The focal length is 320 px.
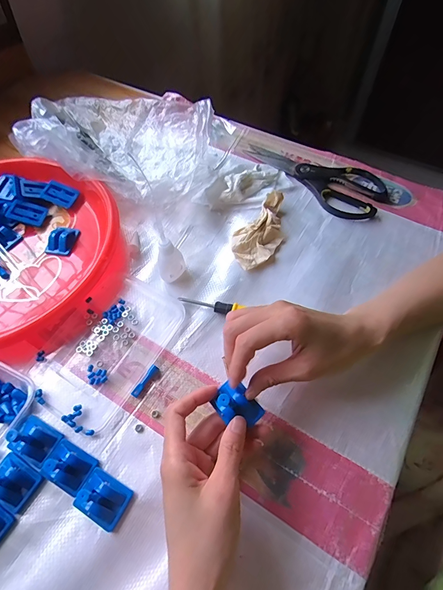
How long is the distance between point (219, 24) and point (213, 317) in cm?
102.0

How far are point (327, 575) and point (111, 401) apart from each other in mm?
242

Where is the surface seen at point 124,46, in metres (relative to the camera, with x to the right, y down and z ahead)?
(-0.290, -0.741, 0.961)

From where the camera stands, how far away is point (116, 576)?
26.2cm

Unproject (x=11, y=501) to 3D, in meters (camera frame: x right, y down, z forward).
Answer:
(-0.185, 0.182, 0.285)

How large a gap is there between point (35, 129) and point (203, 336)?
0.317 metres

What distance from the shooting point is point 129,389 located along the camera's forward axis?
0.340 metres

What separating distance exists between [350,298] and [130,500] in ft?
1.025

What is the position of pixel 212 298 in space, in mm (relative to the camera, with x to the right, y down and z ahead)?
(-11, 5, 389)

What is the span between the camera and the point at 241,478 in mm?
296

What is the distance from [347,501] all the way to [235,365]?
0.157m

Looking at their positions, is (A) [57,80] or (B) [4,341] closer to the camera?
(B) [4,341]

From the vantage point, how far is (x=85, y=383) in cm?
34.4

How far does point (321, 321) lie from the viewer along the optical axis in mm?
277

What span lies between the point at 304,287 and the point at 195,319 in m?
0.139

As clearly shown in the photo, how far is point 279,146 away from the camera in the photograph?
0.534m

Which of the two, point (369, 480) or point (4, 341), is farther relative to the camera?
point (4, 341)

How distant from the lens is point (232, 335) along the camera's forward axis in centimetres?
28.3

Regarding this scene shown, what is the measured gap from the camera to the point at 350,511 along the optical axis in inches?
10.99

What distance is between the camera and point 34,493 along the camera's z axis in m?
0.296

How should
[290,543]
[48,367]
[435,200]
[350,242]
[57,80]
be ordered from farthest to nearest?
[57,80] → [435,200] → [350,242] → [48,367] → [290,543]

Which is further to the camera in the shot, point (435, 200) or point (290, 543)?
point (435, 200)

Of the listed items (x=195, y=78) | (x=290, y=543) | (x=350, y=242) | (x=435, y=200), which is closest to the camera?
(x=290, y=543)
